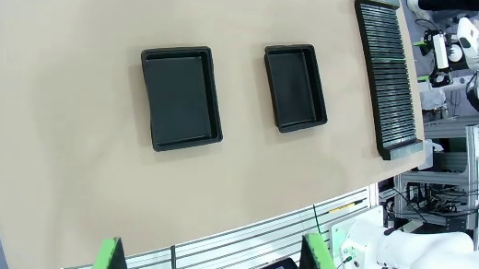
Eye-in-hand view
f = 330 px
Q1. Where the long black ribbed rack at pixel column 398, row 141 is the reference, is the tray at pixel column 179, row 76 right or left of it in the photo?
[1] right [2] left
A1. [2] left

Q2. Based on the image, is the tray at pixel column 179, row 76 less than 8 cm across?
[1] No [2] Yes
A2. [1] No

